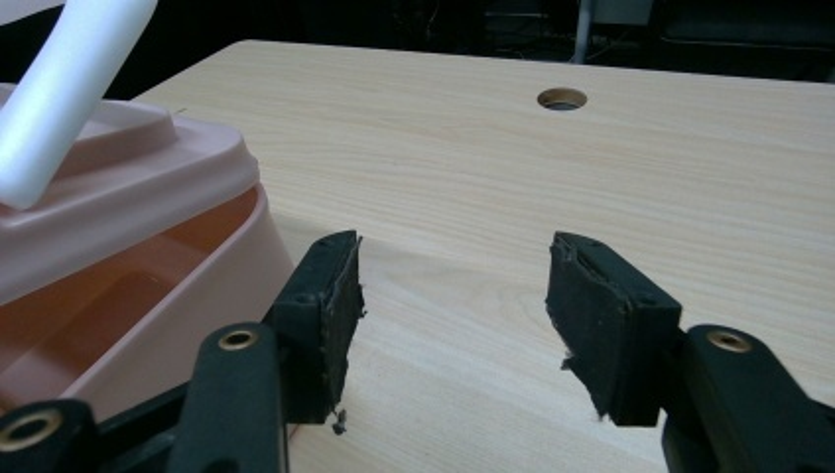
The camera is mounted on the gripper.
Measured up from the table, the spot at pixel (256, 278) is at 11 cm.
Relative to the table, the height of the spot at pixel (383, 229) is 0 cm.
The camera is 23 cm above the table.
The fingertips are 14 cm off the table.
